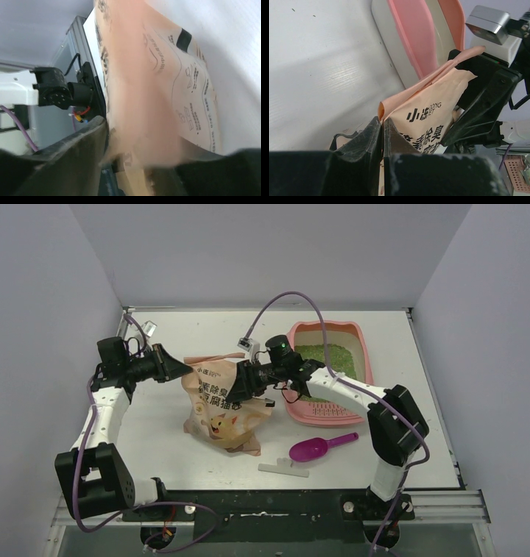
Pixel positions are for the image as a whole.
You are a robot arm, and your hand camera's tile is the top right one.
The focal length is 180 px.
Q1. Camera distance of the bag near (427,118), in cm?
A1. About 19.0 cm.

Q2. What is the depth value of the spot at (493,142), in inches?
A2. About 23.8 in.

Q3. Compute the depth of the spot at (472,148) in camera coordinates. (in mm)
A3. About 729 mm.

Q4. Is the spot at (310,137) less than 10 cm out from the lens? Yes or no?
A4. No.

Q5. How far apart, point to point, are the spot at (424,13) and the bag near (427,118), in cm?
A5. About 27.5 cm.

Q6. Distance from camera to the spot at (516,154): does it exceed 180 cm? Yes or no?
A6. No.

